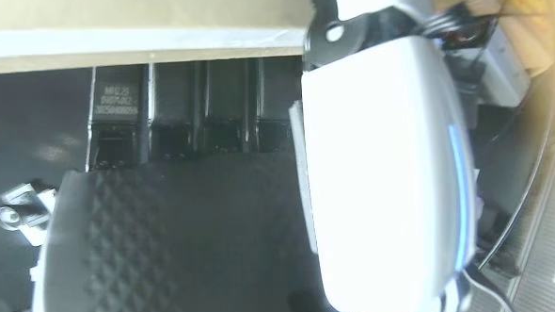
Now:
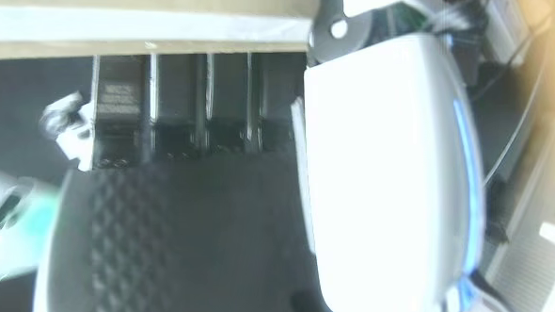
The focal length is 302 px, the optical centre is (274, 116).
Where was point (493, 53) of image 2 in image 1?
[491, 96]
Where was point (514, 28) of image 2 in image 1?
[511, 74]
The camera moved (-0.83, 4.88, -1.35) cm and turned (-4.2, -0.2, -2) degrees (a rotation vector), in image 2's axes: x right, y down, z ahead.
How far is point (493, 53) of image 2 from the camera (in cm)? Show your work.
In image 1: (491, 96)
Lens distortion: too large to triangulate
Depth ~ 45.5 cm
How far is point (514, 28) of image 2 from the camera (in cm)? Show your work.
In image 1: (511, 74)
Lens distortion: too large to triangulate
Depth ~ 41.0 cm
